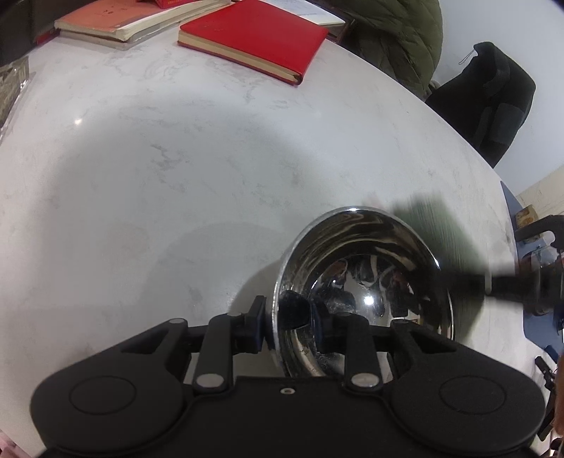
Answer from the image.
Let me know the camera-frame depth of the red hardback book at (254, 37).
269mm
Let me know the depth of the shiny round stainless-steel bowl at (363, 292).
163mm
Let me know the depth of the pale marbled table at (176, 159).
188mm
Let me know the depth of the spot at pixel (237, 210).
192mm
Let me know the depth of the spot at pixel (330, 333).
93mm
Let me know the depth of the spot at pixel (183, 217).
174mm
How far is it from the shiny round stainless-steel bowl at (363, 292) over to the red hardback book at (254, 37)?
335mm
